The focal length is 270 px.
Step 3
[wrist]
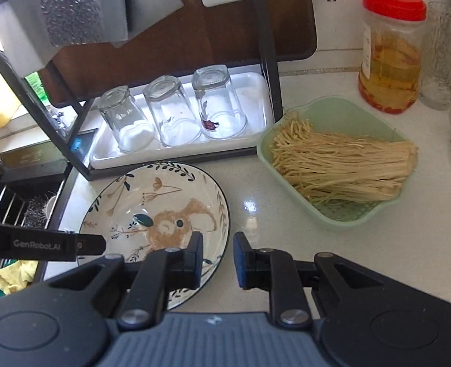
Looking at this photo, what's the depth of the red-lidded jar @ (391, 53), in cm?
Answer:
~27.0 centimeters
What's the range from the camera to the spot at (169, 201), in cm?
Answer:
~31.5 centimeters
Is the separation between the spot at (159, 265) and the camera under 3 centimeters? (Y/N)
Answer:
N
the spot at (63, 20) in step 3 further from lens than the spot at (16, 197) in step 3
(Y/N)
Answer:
N
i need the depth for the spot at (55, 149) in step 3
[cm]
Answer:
~45.1 centimeters
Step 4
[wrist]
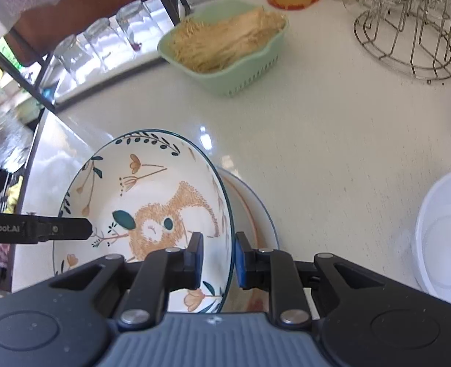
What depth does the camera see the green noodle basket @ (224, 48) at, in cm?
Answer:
~26.2 centimeters
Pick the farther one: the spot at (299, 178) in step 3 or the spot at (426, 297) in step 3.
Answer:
The spot at (299, 178) in step 3
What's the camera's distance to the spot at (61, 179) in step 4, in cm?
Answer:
~34.4 centimeters
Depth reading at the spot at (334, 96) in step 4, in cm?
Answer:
~27.4 centimeters
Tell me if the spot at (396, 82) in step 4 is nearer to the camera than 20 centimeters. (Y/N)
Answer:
N
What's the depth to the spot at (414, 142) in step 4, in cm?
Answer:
~22.7 centimeters
